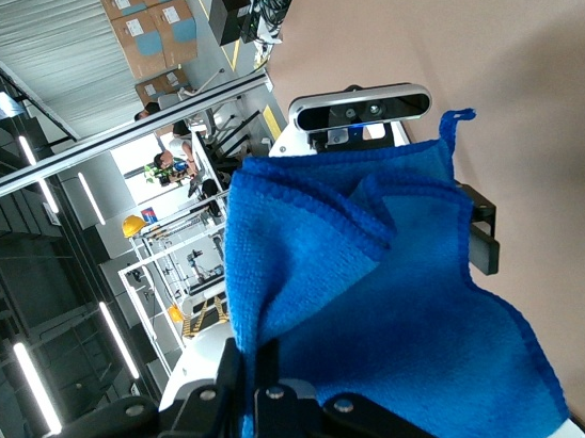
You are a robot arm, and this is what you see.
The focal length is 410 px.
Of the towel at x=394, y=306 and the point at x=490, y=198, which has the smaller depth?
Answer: the towel at x=394, y=306
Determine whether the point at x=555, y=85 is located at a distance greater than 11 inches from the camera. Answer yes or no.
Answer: yes
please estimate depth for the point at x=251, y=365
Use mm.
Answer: approx. 143 millimetres
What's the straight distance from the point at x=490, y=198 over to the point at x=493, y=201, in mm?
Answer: approx. 7 millimetres
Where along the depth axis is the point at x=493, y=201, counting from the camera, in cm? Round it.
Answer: approx. 64 centimetres
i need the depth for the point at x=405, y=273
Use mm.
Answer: approx. 176 millimetres
